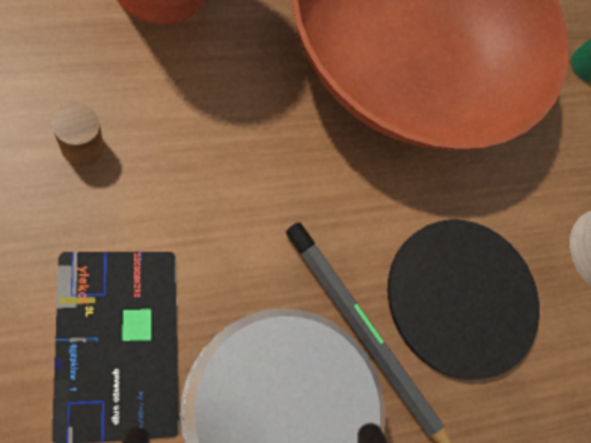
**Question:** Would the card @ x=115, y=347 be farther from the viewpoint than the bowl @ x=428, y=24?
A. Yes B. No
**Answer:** B.

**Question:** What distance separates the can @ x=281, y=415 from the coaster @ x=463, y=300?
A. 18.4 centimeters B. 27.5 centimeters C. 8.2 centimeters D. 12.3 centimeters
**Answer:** D.

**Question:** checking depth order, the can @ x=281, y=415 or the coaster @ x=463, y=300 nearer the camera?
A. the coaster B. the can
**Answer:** B.

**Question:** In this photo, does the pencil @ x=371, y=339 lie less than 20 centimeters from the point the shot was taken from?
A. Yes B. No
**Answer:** B.

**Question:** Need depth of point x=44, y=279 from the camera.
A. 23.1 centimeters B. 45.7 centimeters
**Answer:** A.

